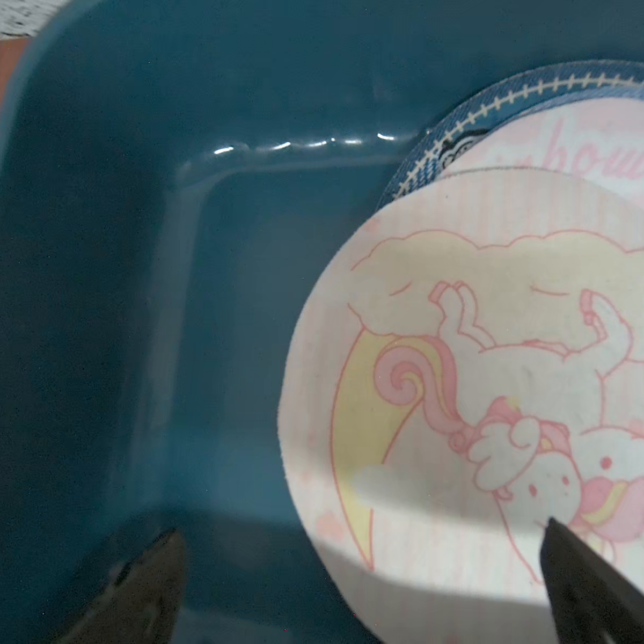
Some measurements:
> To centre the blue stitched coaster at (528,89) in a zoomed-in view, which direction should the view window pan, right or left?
right
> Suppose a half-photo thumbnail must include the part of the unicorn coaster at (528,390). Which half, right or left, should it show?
right
